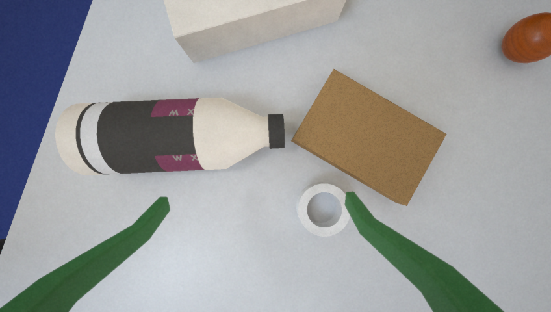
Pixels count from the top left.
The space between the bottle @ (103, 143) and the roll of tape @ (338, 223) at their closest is 0.04 m.
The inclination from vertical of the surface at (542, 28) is 57°.
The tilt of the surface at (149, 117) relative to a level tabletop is 20°.
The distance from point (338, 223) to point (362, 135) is 0.08 m.
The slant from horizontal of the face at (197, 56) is 90°.
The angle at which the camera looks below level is 87°.
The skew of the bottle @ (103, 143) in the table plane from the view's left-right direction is 3°.
